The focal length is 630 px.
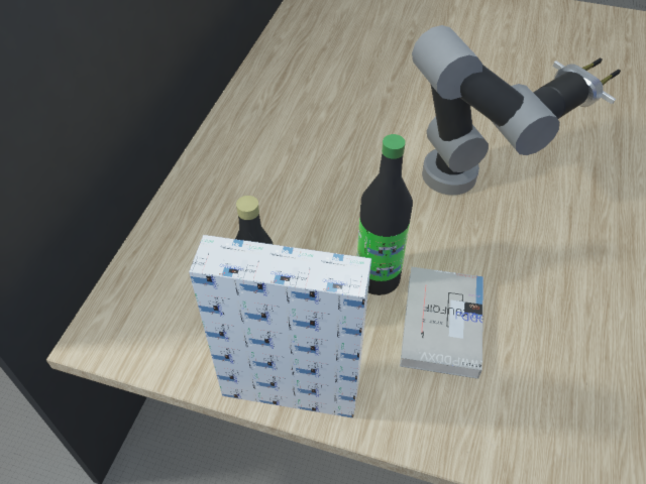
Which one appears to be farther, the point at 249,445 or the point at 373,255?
the point at 249,445

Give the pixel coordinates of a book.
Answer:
(443,323)

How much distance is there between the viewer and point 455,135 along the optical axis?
3.588ft

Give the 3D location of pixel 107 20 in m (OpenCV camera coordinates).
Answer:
(-0.360, -0.370, 1.056)

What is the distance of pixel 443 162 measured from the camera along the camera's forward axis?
3.810 ft

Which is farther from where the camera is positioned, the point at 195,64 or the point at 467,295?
the point at 195,64

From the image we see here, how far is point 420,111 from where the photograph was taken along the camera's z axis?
134.6 centimetres

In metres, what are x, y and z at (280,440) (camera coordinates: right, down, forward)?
(-0.103, 0.475, 1.514)

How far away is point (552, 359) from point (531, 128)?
0.36 metres

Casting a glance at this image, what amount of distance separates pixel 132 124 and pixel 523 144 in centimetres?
71.7

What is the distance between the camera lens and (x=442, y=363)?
933 mm

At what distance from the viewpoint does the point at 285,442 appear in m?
1.51

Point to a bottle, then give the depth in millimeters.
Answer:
(386, 219), 899 millimeters

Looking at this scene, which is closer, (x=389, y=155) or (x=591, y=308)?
(x=389, y=155)

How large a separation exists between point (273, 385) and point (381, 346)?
19.7cm

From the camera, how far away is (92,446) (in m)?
1.36

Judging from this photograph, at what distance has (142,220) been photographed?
45.12 inches

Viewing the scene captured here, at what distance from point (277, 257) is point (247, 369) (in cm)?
21.5

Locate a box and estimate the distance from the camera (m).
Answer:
(283,322), 0.738 m

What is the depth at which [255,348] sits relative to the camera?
798mm
